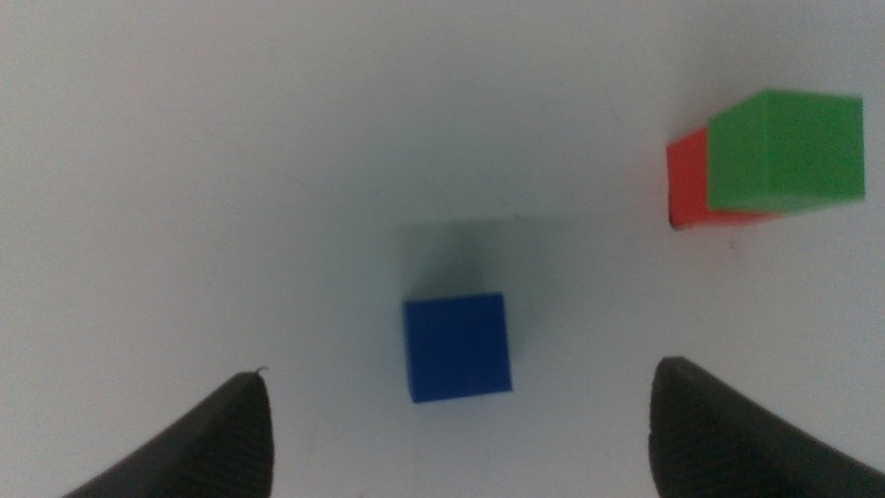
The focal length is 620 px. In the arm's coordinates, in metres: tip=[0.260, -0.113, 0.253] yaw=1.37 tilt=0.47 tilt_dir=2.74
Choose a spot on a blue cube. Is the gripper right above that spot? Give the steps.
Blue cube: at (459, 345)
Going straight down, the gripper lands at: (420, 341)
Error right in the image ≈ 0.019 m
Error up in the image ≈ -0.003 m
Image right, in the arm's axes = (cos(yaw), sin(yaw)) = (cos(1.37), sin(1.37)) = (0.199, 0.980)
Image up, in the arm's axes = (-sin(yaw), cos(yaw)) = (-0.980, 0.199)
Move = error right × image right + error up × image up = 0.019 × (0.199, 0.980) + (-0.003) × (-0.980, 0.199) = (0.007, 0.018) m
Target = tip + move = (0.260, -0.113) + (0.007, 0.018) = (0.267, -0.095) m
Length of the move = √(0.007² + 0.018²) = 0.019 m
Lined up (within 0.02 m)? 0.019 < 0.02, so yes
